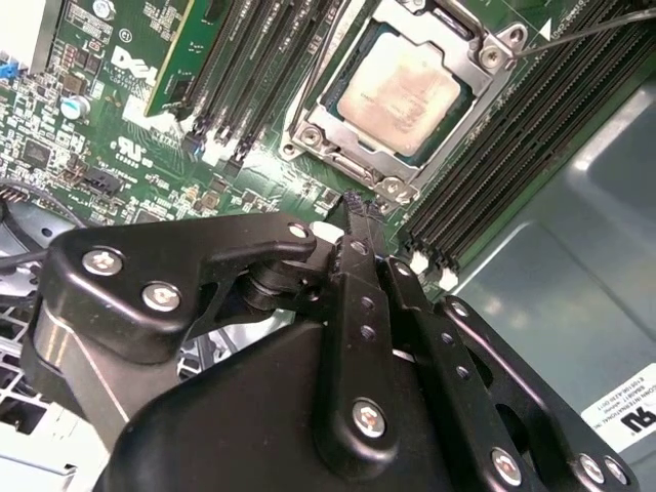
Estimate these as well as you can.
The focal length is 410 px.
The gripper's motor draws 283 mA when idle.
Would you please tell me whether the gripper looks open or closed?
Closed, or nearly closed

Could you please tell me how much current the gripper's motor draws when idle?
283 mA

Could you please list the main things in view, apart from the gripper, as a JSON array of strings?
["green circuit board", "processor in a metal socket frame", "memory slots", "grey metal panel", "white label"]

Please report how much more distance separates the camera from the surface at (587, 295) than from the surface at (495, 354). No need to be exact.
By about 2 in.

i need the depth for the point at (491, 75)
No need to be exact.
I'd say 7 in.

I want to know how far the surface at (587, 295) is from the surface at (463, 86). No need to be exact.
Around 4 in.

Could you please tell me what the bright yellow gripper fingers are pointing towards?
The gripper fingers are black, not yellow, and they point towards the circuit board.

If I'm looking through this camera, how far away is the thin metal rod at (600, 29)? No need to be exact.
5 in from the camera.

